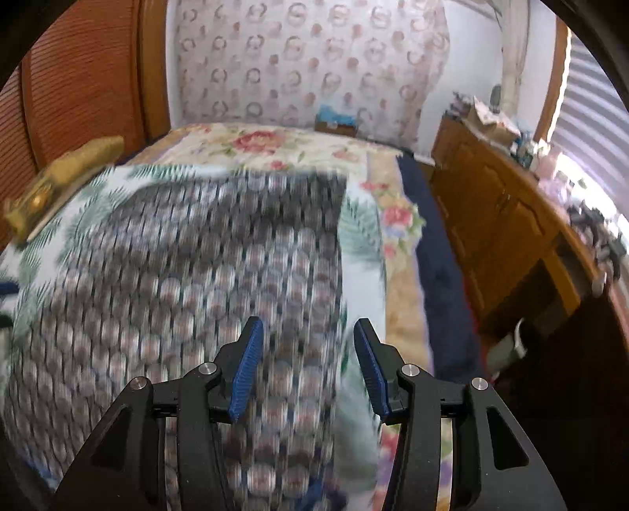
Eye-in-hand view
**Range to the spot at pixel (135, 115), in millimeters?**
918 millimeters

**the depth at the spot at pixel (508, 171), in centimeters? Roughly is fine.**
85 centimeters

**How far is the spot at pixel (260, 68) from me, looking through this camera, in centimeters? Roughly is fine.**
149 centimeters

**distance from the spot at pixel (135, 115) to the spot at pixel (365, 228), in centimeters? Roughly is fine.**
146 centimeters

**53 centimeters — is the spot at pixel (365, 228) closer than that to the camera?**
yes

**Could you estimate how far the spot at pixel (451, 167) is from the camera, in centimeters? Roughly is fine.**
147 centimeters

